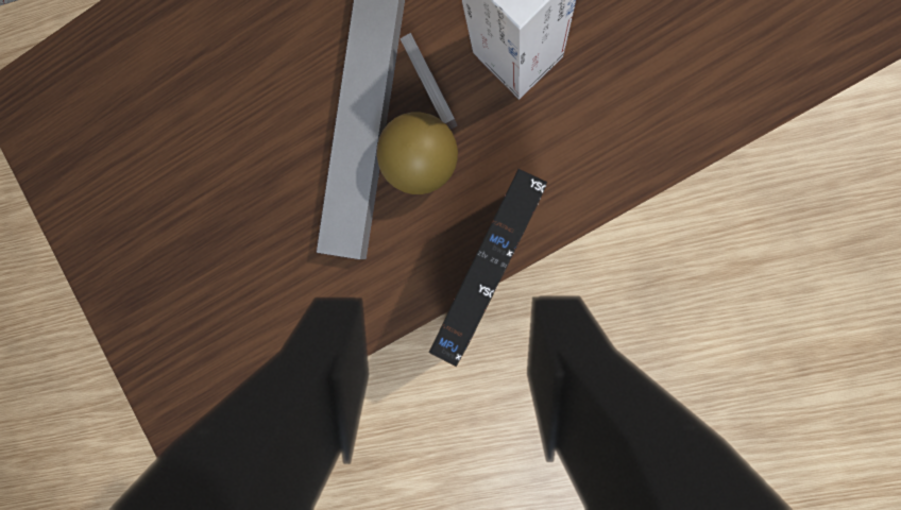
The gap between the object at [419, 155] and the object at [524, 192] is 4.4 cm.
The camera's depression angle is 83°.
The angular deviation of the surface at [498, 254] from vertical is 90°.
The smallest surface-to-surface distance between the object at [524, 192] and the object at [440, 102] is 6.5 cm.
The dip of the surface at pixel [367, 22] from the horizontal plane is 0°.
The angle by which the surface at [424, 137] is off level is 24°.
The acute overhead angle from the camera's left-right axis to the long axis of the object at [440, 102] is 63°.
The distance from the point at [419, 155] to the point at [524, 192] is 7.8 cm.
